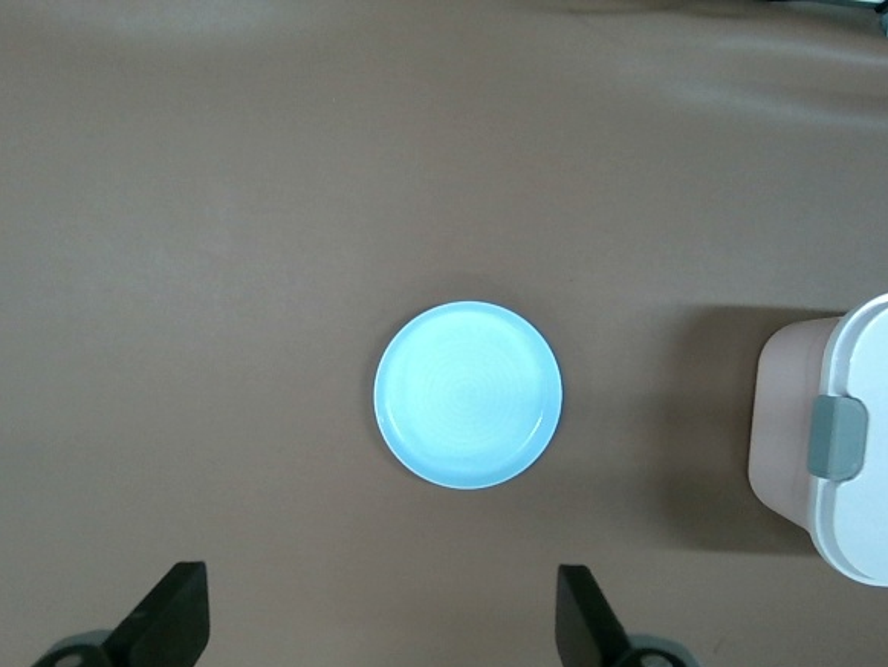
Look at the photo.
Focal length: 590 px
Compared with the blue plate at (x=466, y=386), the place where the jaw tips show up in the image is lower.
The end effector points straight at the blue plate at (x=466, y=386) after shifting 5.8 centimeters right and 1.1 centimeters up.
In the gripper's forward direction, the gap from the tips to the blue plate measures 43.7 centimeters.
